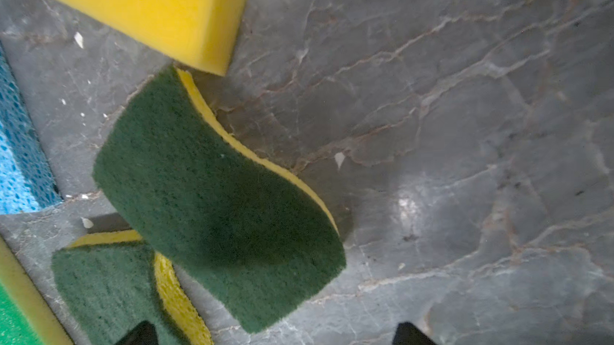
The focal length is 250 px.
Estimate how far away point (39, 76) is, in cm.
13.1
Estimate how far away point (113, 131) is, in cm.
10.9
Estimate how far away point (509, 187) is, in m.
0.105
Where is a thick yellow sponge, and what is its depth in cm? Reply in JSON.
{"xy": [178, 10], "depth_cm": 8.2}
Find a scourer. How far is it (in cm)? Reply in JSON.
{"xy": [219, 209], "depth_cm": 11.0}
